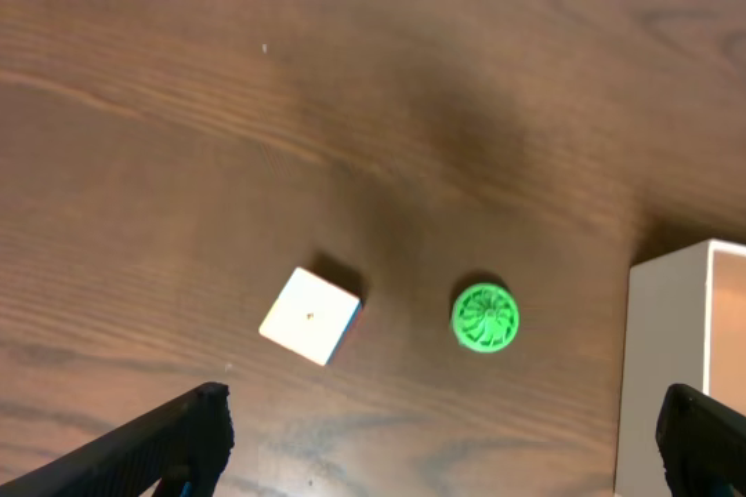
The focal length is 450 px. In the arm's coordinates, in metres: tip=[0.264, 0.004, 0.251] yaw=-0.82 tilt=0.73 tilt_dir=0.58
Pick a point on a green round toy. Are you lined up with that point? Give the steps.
Green round toy: pixel (485, 309)
Going straight down, the gripper lands at: (384, 379)
Offset right in the picture: about 0.074 m
Offset up in the picture: about 0.051 m
Picture right, in the arm's axes = (cos(yaw), sin(yaw)) = (cos(-0.82), sin(-0.82)) = (0.682, -0.731)
Picture up, in the arm's axes = (-sin(yaw), cos(yaw)) = (0.731, 0.682)
Move = offset right * picture right + offset up * picture up = 0.074 * (0.682, -0.731) + 0.051 * (0.731, 0.682) = (0.088, -0.019) m
Goal = tip + move = (0.264, 0.004) + (0.088, -0.019) = (0.352, -0.015) m
Distance to move = sqrt(0.088^2 + (-0.019)^2) = 0.090 m
Lined up (within 0.02 m)? 0.090 >= 0.02, so no
